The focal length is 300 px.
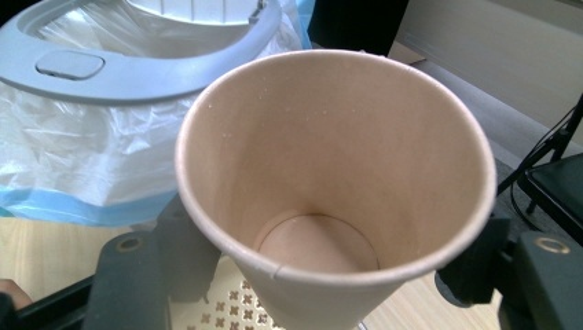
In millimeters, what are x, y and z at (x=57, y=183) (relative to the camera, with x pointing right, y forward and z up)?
(-166, 211, -13)

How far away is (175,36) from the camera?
1.030 feet

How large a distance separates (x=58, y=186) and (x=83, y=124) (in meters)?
0.066

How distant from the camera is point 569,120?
0.739 m

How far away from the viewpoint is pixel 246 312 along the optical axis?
8.80 inches

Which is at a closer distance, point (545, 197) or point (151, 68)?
point (151, 68)

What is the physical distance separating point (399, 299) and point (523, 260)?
12.18 inches

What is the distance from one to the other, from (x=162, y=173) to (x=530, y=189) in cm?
95.2

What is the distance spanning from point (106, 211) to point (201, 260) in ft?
0.515

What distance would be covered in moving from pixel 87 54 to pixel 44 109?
0.138 feet

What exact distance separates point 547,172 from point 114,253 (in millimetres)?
1044

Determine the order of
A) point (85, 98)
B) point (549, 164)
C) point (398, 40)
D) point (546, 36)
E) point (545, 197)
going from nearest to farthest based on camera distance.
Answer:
1. point (85, 98)
2. point (545, 197)
3. point (549, 164)
4. point (546, 36)
5. point (398, 40)

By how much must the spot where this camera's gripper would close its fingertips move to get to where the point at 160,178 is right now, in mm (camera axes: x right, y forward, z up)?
(-92, 77, -2)

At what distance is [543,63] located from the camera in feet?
3.812

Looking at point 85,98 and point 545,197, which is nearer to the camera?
point 85,98

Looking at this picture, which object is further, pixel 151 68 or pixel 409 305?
pixel 409 305

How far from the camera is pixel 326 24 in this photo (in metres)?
1.389

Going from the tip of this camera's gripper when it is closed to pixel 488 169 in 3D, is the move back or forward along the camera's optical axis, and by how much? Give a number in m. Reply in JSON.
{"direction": "back", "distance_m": 0.048}

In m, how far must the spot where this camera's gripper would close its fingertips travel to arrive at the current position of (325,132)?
0.019

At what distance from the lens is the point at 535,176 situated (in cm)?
79.6

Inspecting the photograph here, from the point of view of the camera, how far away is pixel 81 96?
0.165 meters

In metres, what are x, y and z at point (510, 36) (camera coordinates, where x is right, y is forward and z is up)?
(0.906, 1.222, 0.528)

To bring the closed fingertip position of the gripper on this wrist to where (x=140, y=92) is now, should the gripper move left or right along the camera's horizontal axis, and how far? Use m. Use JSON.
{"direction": "left", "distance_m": 0.093}

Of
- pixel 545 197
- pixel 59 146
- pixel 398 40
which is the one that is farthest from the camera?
pixel 398 40

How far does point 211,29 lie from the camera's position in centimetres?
29.0

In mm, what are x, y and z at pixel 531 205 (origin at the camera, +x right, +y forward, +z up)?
(908, 1120, -155)

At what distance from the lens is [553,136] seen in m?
0.796
